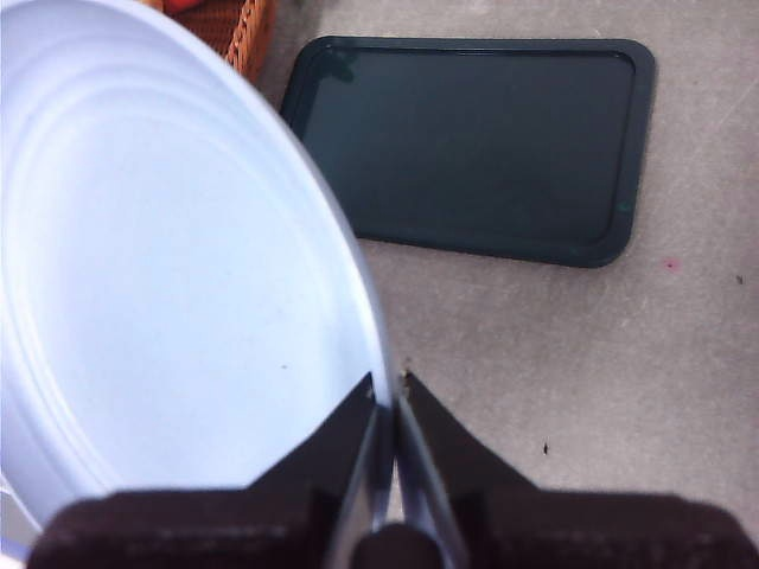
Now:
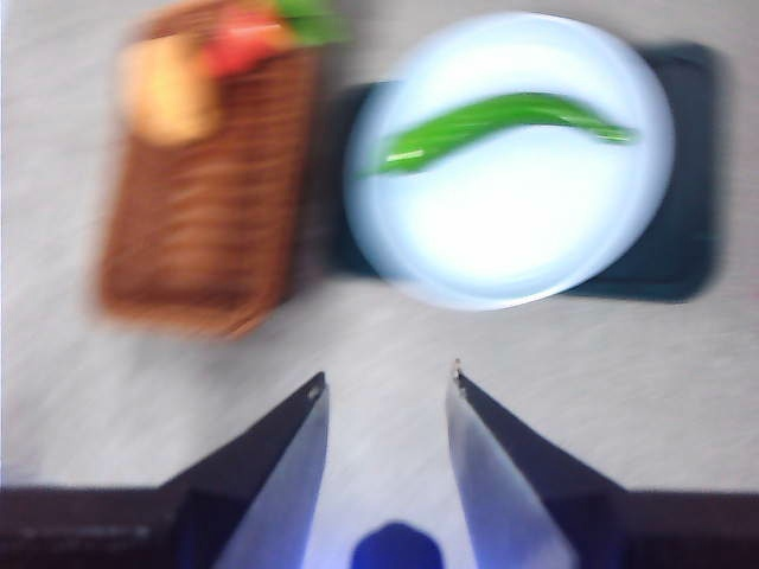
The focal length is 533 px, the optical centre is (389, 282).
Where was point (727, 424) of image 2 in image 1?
[628, 378]
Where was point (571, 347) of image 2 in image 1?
[493, 301]
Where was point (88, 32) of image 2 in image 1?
out of view
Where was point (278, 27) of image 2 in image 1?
out of view
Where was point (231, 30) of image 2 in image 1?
out of view
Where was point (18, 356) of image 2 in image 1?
out of view
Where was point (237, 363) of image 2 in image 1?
hidden
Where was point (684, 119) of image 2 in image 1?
[615, 105]
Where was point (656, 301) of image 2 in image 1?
[575, 264]
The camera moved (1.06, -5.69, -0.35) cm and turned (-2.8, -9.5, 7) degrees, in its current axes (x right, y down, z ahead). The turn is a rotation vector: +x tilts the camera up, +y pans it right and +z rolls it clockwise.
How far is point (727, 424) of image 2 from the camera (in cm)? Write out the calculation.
Match in image 1: (628, 378)
Lens distortion: small
Without the rotation = (628, 378) rotated by (2.8, 9.5, -7) degrees = (751, 321)
Parallax in y = 321 - 424 = -103 px
Pixels from centre = 321 - 282 = 39 px
Depth = (focal length · move down - pixels from centre · move ahead) / parallax = (533 · (-5.69) - 39 · (-0.35)) / (-103) = (-3032.77 - (-13.65)) / (-103) = -3019.12 / (-103) = 29.3 cm
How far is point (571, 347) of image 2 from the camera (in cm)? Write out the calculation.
Match in image 1: (493, 301)
Lens distortion: small
Without the rotation = (493, 301) rotated by (2.8, 9.5, -7) degrees = (589, 256)
Parallax in y = 256 - 347 = -91 px
Pixels from centre = 256 - 282 = -26 px
Depth = (focal length · move down - pixels from centre · move ahead) / parallax = (533 · (-5.69) - (-26) · (-0.35)) / (-91) = (-3032.77 - 9.1) / (-91) = -3041.87 / (-91) = 33.4 cm
